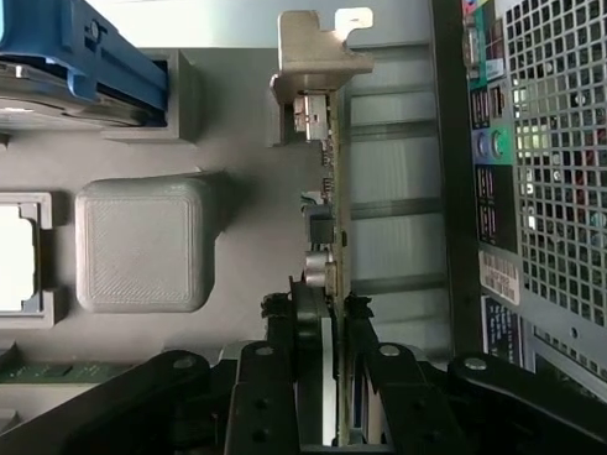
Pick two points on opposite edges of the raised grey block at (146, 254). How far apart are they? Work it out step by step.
Actual size ~ 2.9 cm
Edges: (145, 177), (148, 311)
Apparent size = sqrt((148 - 145)**2 + (311 - 177)**2) = 134 px
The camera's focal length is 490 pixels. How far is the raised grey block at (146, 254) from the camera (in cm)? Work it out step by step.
Distance from the camera = focal length * actual size / apparent size = 490 * 2.9 / 134 = 10.6 cm
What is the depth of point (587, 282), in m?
0.154
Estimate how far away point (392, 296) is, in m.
0.253
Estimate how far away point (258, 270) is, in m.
0.245
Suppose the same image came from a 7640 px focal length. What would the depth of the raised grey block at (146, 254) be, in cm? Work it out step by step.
Distance from the camera = focal length * actual size / apparent size = 7640 * 2.9 / 134 = 165.3 cm
